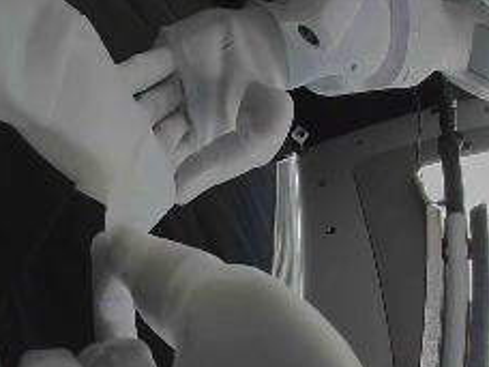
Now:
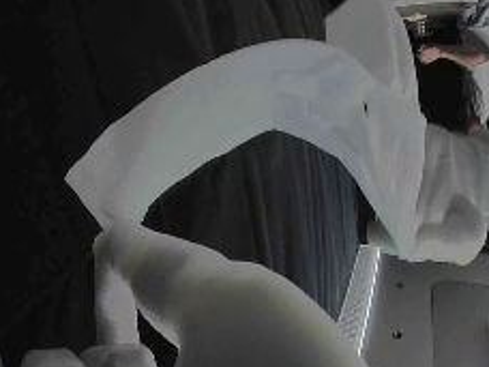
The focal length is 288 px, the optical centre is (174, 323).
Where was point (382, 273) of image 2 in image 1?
[303, 179]
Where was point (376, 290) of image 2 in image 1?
[300, 198]
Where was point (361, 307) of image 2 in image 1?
[290, 221]
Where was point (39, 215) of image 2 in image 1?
out of view
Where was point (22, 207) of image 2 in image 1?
out of view
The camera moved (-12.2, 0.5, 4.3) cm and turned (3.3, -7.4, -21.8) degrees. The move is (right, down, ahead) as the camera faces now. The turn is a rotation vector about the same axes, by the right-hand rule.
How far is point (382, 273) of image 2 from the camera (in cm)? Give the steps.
In image 1: (303, 179)
Lens distortion: too large to triangulate
Depth ~ 234.4 cm
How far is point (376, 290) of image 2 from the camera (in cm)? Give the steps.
In image 1: (300, 198)
Lens distortion: too large to triangulate
Depth ~ 224.0 cm
